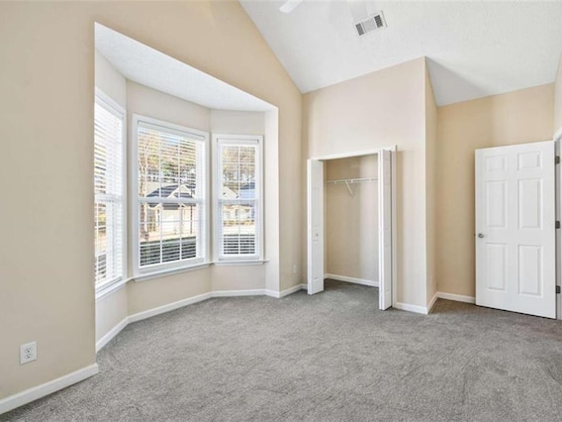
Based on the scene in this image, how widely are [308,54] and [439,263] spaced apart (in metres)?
3.38

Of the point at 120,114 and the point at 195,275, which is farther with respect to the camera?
the point at 195,275

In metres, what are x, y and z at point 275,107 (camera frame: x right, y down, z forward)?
(-0.07, -1.43, 4.34)

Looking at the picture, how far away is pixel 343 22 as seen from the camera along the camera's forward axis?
358cm

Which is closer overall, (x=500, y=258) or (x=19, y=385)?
(x=19, y=385)

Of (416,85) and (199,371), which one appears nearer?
(199,371)

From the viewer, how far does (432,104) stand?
4025mm

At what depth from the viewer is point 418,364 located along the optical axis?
8.13 feet

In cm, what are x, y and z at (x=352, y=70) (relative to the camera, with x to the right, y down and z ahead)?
(97, -188, 416)

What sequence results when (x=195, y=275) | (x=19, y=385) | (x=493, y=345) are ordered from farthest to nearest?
(x=195, y=275) → (x=493, y=345) → (x=19, y=385)

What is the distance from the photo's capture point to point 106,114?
10.4 feet

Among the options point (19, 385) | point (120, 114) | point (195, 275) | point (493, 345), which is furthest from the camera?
point (195, 275)

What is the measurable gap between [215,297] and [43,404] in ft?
7.80

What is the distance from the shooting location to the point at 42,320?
2.20 m

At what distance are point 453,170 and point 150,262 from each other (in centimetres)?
407

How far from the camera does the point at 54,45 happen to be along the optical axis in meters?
2.25

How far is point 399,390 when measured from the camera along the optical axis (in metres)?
2.12

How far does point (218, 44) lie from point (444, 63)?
267cm

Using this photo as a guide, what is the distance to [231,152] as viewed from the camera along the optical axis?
4502mm

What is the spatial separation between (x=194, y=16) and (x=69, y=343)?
3.16 metres

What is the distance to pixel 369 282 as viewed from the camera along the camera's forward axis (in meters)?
4.99

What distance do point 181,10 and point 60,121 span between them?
1.70 metres

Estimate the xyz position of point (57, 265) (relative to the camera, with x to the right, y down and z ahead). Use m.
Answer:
(-1.56, 0.39, 2.27)
